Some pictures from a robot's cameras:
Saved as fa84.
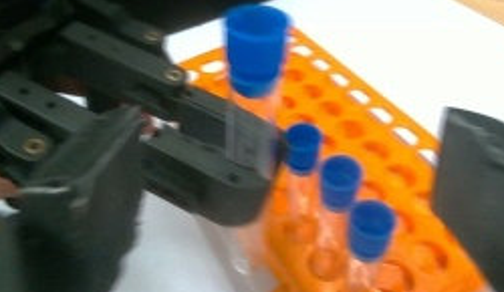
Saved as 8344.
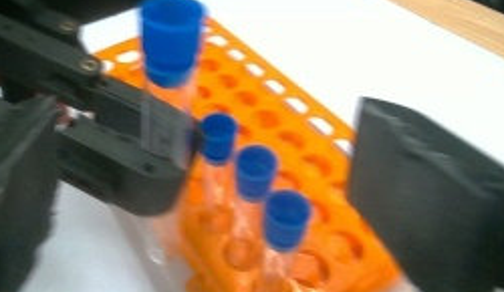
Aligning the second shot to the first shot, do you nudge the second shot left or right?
Right

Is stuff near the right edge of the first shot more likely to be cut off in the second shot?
No

